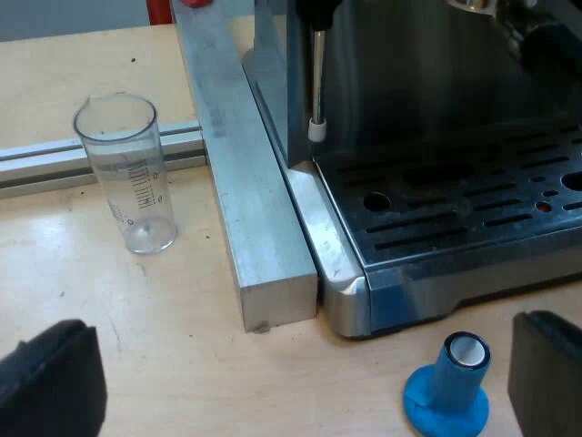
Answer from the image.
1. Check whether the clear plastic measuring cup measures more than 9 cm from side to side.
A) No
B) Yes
A)
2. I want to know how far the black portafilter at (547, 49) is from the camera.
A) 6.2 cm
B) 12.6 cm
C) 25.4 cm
C)
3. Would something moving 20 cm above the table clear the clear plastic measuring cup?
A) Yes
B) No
A)
